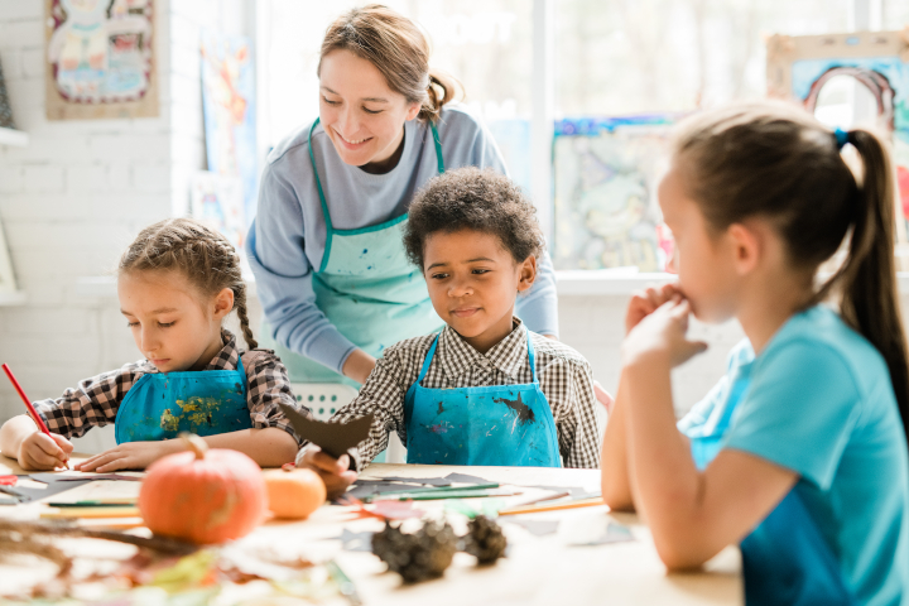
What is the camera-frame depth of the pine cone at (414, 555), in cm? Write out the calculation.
Edges: (372, 550), (456, 550)
Physical size across the line of sight ~ 7.0 cm
Apparent size = 456 - 372 = 84 px
Focal length ~ 770 px
Depth = focal length * physical size / apparent size = 770 * 7.0 / 84 = 64.2 cm
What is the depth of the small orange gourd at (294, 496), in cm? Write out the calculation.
Edges: (267, 491), (326, 491)
Physical size across the line of sight ~ 6.4 cm
Apparent size = 326 - 267 = 59 px
Depth = focal length * physical size / apparent size = 770 * 6.4 / 59 = 83.5 cm
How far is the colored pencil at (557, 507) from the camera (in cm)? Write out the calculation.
Edges: (498, 512), (603, 500)
Physical size across the line of sight ~ 12.2 cm
Apparent size = sqrt((603 - 498)**2 + (512 - 500)**2) = 106 px
Depth = focal length * physical size / apparent size = 770 * 12.2 / 106 = 88.6 cm
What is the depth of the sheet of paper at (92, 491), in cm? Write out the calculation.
Edges: (44, 500), (136, 498)
Physical size across the line of sight ~ 11.5 cm
Apparent size = sqrt((136 - 44)**2 + (500 - 498)**2) = 92 px
Depth = focal length * physical size / apparent size = 770 * 11.5 / 92 = 96.2 cm
